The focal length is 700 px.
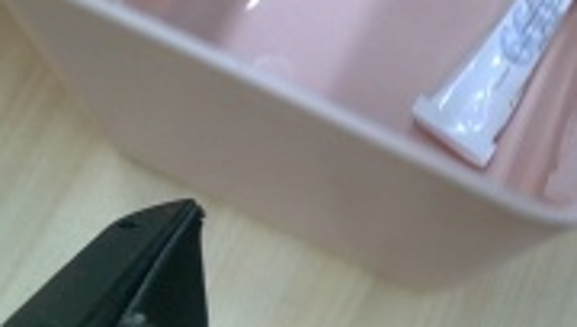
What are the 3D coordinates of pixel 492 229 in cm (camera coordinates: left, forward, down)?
(-4.2, 13.9, 1.3)

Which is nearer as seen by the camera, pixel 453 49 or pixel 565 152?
pixel 565 152

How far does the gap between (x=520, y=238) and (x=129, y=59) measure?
89mm

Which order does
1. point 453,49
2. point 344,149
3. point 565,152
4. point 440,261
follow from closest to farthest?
point 344,149 < point 440,261 < point 565,152 < point 453,49

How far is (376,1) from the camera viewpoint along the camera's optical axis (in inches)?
11.05

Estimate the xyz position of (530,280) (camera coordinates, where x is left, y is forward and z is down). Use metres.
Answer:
(-0.091, 0.249, 0.044)

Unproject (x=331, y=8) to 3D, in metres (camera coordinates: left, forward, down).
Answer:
(-0.018, 0.279, -0.061)

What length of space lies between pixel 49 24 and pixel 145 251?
0.277ft

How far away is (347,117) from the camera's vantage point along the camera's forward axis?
12.6 cm

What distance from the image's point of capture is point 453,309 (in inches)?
9.62

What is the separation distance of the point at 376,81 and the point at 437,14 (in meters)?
0.040

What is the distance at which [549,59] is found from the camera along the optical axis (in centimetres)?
26.9

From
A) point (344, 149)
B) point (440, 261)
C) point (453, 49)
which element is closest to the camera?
point (344, 149)

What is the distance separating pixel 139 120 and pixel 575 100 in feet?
0.538

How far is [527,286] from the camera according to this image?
248 mm

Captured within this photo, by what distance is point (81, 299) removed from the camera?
0.074 metres

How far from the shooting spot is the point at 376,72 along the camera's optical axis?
0.271 metres

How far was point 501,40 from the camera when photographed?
259 mm

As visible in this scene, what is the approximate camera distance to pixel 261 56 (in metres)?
0.270

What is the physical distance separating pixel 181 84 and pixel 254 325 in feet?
0.376

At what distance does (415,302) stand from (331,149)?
12.2 cm

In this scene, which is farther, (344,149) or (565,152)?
(565,152)

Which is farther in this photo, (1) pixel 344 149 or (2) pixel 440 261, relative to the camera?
(2) pixel 440 261
